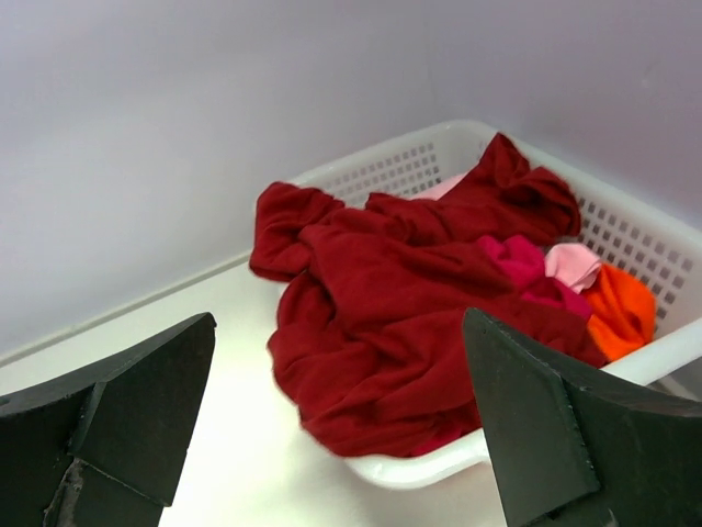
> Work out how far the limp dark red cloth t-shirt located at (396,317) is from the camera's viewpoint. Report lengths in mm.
It's roughly 263 mm from the lens.
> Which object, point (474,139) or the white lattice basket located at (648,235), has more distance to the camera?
That would be point (474,139).
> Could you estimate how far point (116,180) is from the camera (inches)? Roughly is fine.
About 20 in from the camera.
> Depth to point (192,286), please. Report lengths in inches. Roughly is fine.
Looks like 22 in.
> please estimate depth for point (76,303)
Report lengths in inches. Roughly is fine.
The camera is 22 in from point (76,303).
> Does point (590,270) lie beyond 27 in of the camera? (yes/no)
no
